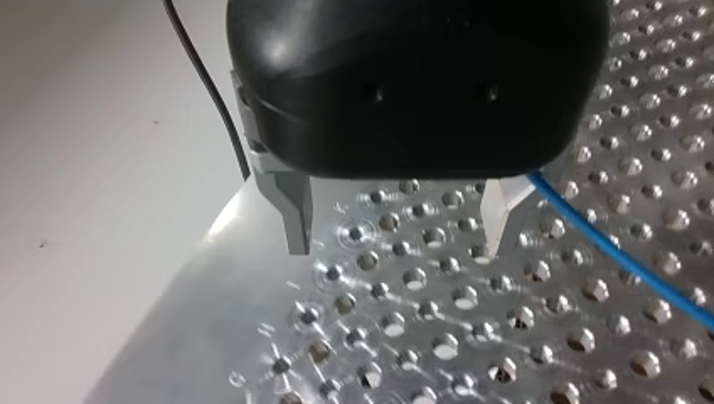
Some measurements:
Looking at the surface at (7, 318) and the surface at (2, 169), the camera sits closer to the surface at (7, 318).
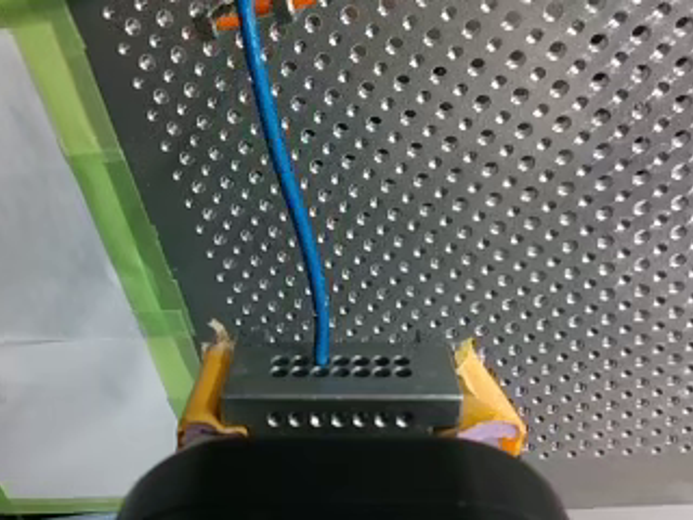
Looking at the surface at (535, 66) and the surface at (126, 287), the camera sits closer to the surface at (535, 66).
